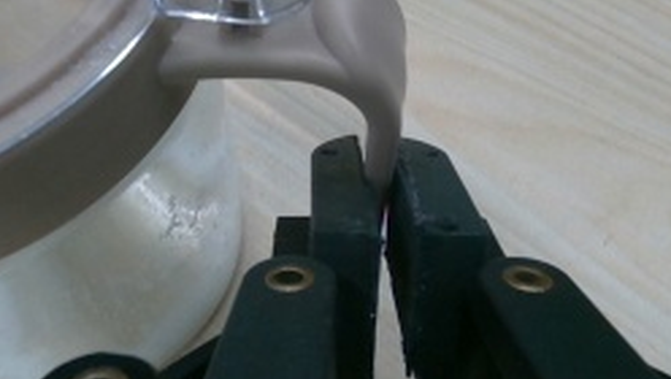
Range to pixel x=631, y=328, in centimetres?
I'd say 14.5 cm.
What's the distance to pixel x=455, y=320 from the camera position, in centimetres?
It's roughly 7.7 cm from the lens.
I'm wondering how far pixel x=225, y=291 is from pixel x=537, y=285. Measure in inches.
~3.3 in
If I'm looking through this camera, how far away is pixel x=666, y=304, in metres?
About 0.149 m.
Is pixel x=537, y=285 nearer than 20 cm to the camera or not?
Yes.
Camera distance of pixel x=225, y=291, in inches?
It's about 5.4 in away.
